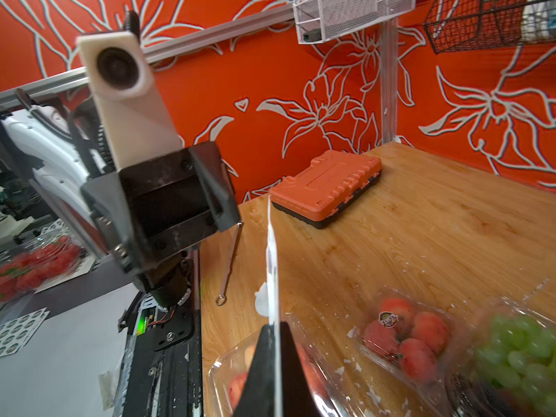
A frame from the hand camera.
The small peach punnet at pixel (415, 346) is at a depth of 28.2 centimetres.
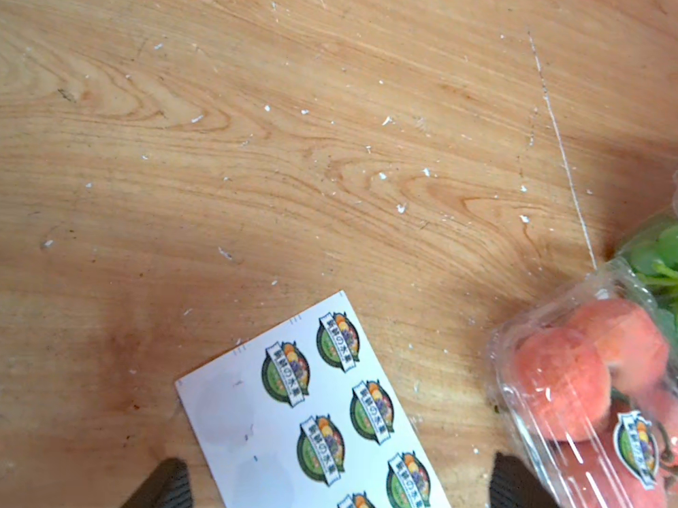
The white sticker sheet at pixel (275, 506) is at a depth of 16.4 centimetres.
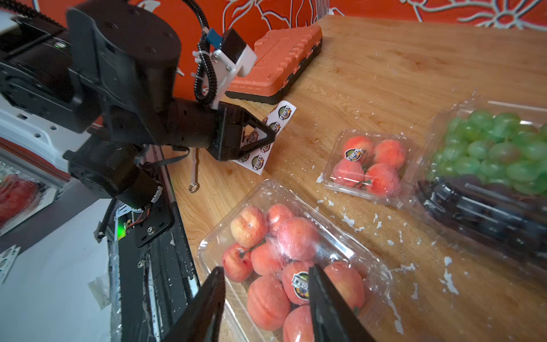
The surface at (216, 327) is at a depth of 8.3 centimetres.
